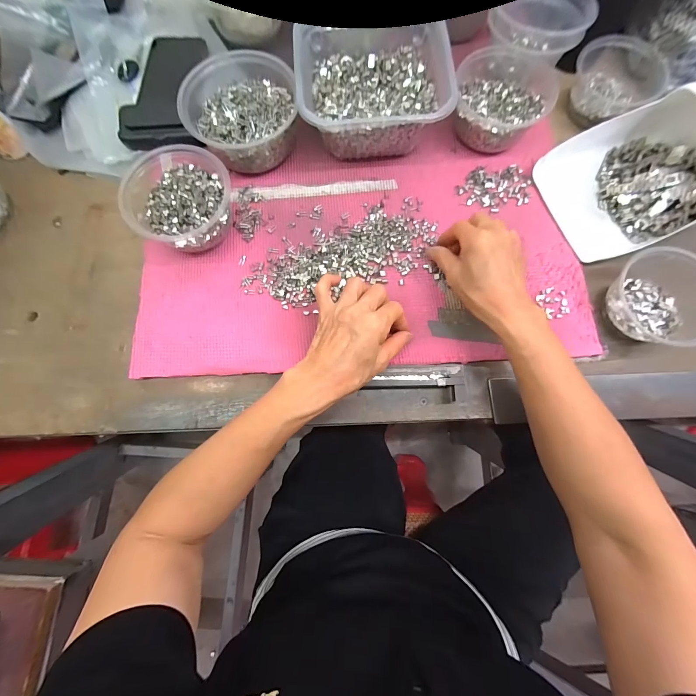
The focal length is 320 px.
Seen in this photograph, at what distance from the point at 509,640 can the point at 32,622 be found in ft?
1.814

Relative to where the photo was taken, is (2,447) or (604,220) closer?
(604,220)

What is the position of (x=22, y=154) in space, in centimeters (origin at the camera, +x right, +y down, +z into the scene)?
(-43.8, -26.0, 43.1)

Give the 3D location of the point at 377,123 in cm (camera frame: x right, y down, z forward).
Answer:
(3.3, -25.0, 35.8)

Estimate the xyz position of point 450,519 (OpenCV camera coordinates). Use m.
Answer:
(0.175, 0.290, 0.544)

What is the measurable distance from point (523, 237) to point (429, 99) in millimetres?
194

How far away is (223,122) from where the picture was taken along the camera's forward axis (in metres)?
0.370

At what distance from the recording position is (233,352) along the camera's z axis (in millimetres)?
366

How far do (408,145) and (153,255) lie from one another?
13.41 inches

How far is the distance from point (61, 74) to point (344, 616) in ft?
2.361

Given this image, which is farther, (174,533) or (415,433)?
(415,433)

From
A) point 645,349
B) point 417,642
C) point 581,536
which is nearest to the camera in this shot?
point 417,642

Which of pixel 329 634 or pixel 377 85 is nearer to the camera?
pixel 329 634

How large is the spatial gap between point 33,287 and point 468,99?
583 mm

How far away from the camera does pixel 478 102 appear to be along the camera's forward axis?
15.92 inches

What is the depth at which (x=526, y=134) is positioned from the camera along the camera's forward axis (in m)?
0.421

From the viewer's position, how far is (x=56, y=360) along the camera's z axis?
0.370 meters

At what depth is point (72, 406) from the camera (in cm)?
36.1

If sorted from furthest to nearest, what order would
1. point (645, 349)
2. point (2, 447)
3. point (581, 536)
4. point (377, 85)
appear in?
point (2, 447) → point (377, 85) → point (645, 349) → point (581, 536)

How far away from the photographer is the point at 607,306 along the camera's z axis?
368 millimetres

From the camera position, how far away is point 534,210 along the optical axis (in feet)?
1.299

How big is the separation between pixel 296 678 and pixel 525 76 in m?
0.645

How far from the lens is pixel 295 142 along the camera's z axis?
41.1 cm
